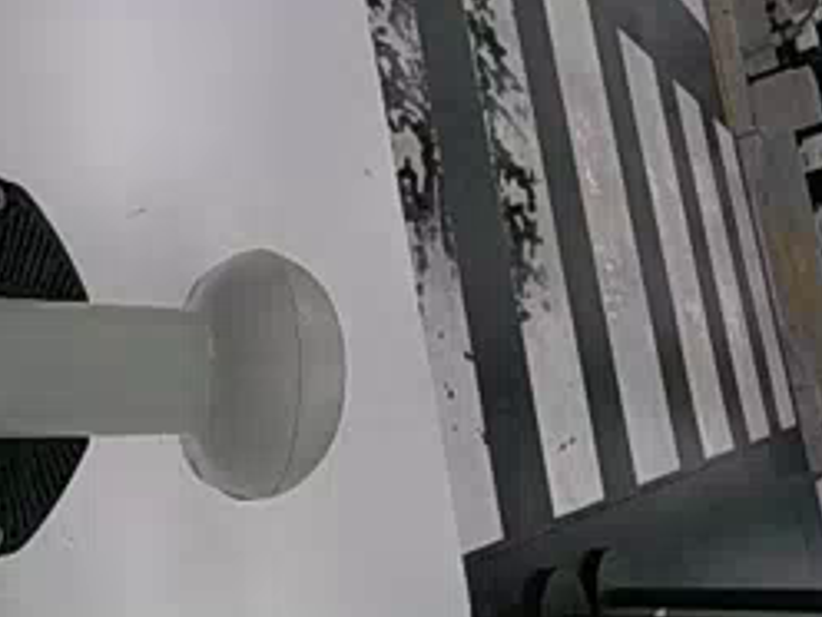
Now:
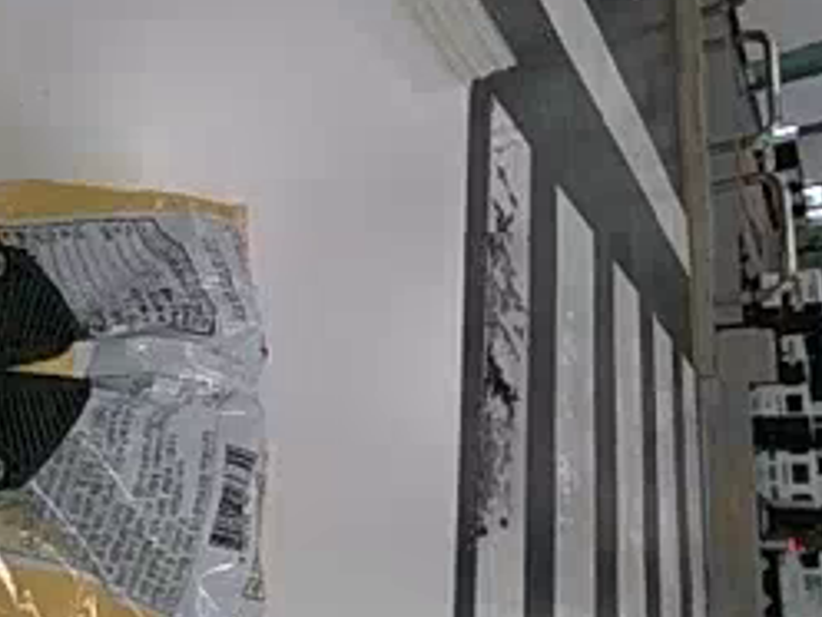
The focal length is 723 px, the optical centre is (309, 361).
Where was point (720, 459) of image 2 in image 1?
[776, 220]
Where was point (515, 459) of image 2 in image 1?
[546, 241]
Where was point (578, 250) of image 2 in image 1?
[573, 21]
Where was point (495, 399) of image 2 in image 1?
[510, 184]
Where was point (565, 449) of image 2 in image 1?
[598, 227]
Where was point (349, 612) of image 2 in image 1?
[252, 155]
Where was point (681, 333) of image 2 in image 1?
[709, 95]
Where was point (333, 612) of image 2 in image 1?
[229, 150]
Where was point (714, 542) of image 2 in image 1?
[782, 305]
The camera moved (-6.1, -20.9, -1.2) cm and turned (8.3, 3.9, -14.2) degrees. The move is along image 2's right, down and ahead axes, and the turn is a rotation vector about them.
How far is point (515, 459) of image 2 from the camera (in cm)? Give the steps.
In image 1: (546, 241)
Lens distortion: small
Corrected for the turn = (546, 241) rotated by (-8.3, -3.9, 14.2) degrees = (500, 401)
Shift in y = 401 - 459 = -58 px
Pixels from centre = 401 - 361 = 40 px
Depth = (focal length * move down - pixels from centre * move ahead) / shift = (723 * (-20.9) - 40 * (-1.2)) / (-58) = (-15110.7 - (-48)) / (-58) = -15062.7 / (-58) = 259.7 cm
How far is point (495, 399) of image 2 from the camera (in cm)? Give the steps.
In image 1: (510, 184)
Lens distortion: small
Corrected for the turn = (510, 184) rotated by (-8.3, -3.9, 14.2) degrees = (478, 339)
Shift in y = 339 - 399 = -60 px
Pixels from centre = 339 - 361 = -22 px
Depth = (focal length * move down - pixels from centre * move ahead) / shift = (723 * (-20.9) - (-22) * (-1.2)) / (-60) = (-15110.7 - 26.4) / (-60) = -15137.1 / (-60) = 252.3 cm
